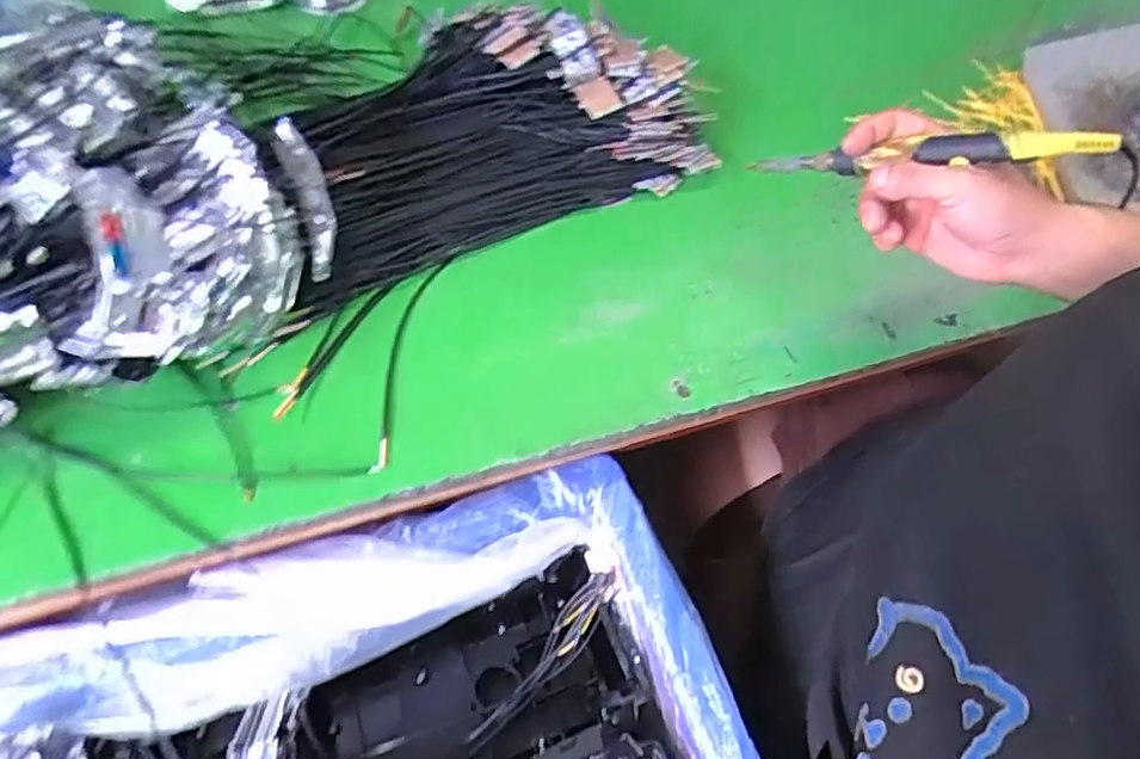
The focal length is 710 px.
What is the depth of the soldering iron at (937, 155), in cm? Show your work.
Edges: (752, 167), (1122, 136)
Actual size parallel to the image plane ≈ 21.9 cm
Size in the image = √((1122 - 752)² + (167 - 136)²) = 371 px
Distance from the camera = focal length × actual size / size in the image = 710 × 21.9 / 371 = 41.9 cm
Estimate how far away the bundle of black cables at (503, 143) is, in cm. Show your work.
Edges: (293, 312), (720, 159)
Actual size parallel to the image plane ≈ 34.0 cm
Size in the image = √((720 - 293)² + (312 - 159)²) = 454 px
Distance from the camera = focal length × actual size / size in the image = 710 × 34.0 / 454 = 53.2 cm
